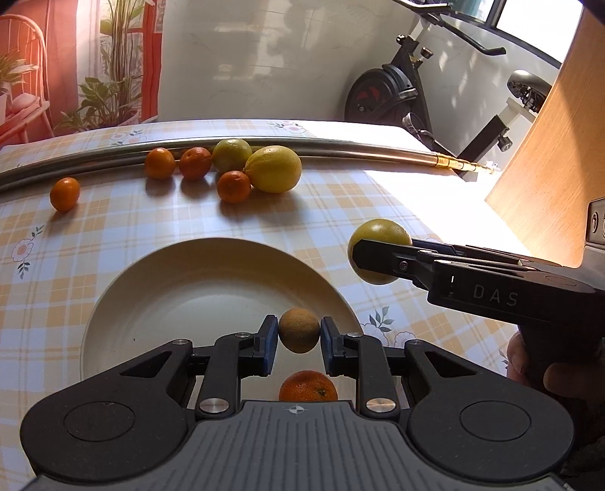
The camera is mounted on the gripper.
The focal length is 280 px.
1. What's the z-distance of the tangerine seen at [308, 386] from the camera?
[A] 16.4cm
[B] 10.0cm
A
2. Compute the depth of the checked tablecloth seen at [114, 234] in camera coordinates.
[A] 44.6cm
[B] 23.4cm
B
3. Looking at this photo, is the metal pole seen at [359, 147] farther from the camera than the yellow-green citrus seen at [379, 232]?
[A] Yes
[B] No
A
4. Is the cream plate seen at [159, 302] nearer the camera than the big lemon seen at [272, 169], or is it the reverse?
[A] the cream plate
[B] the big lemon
A
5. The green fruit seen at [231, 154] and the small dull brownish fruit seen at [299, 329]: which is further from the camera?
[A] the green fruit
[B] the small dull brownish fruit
A
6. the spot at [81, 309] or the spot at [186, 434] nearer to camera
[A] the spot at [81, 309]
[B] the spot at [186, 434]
B
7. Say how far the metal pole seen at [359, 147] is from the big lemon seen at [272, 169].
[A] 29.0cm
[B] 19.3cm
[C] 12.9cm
B
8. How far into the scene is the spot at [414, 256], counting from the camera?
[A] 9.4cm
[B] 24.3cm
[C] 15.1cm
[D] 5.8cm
C
